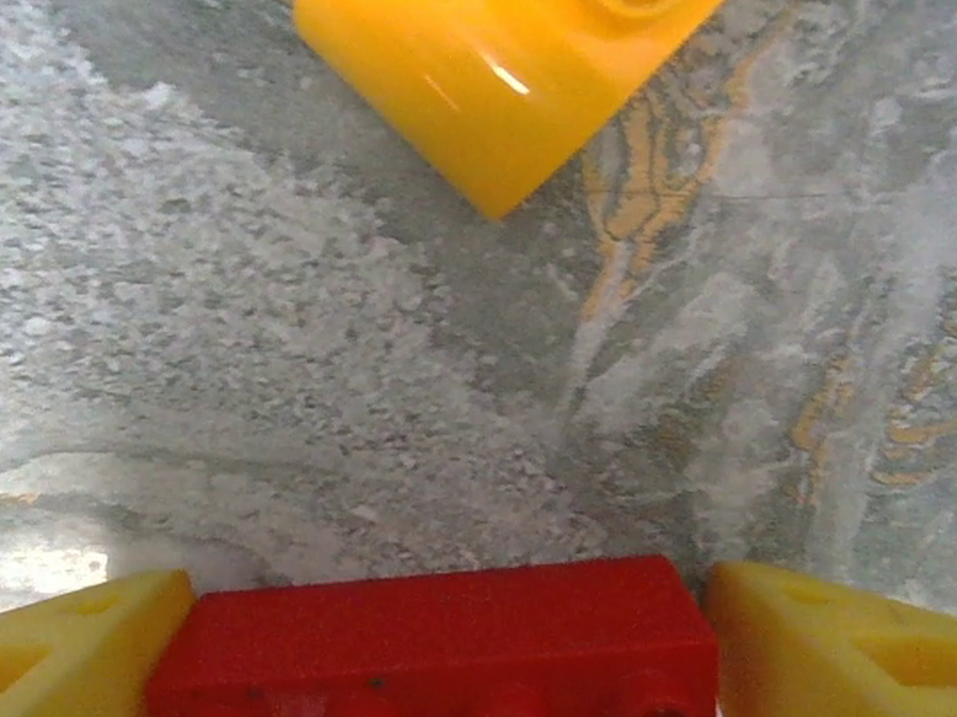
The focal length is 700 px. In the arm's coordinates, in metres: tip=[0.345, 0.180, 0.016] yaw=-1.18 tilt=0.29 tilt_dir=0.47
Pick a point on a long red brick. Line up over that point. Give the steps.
Long red brick: at (432, 646)
Where the gripper would land: (450, 600)
Error right in the picture ≈ -0.001 m
Error up in the picture ≈ 0.003 m
Picture right, in the arm's axes = (cos(yaw), sin(yaw)) = (cos(-1.18), sin(-1.18)) = (0.381, -0.925)
Picture up, in the arm's axes = (-sin(yaw), cos(yaw)) = (0.925, 0.381)
Move = error right × picture right + error up × picture up = -0.001 × (0.381, -0.925) + 0.003 × (0.925, 0.381) = (0.002, 0.002) m
Target = tip + move = (0.345, 0.180) + (0.002, 0.002) = (0.347, 0.182) m
Distance to move = √(0.002² + 0.002²) = 0.003 m
Lined up already (within 0.02 m)? 0.003 < 0.02, so yes
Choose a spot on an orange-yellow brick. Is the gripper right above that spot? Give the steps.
Orange-yellow brick: at (529, 18)
Where the gripper would land: (450, 600)
Error right in the picture ≈ 0.008 m
Error up in the picture ≈ 0.068 m
Picture right, in the arm's axes = (cos(yaw), sin(yaw)) = (cos(-1.18), sin(-1.18)) = (0.381, -0.925)
Picture up, in the arm's axes = (-sin(yaw), cos(yaw)) = (0.925, 0.381)
Move = error right × picture right + error up × picture up = 0.008 × (0.381, -0.925) + 0.068 × (0.925, 0.381) = (0.066, 0.019) m
Target = tip + move = (0.345, 0.180) + (0.066, 0.019) = (0.411, 0.199) m
Distance to move = √(0.066² + 0.019²) = 0.069 m
Lined up (within 0.02 m)? 0.069 ≥ 0.02, so no
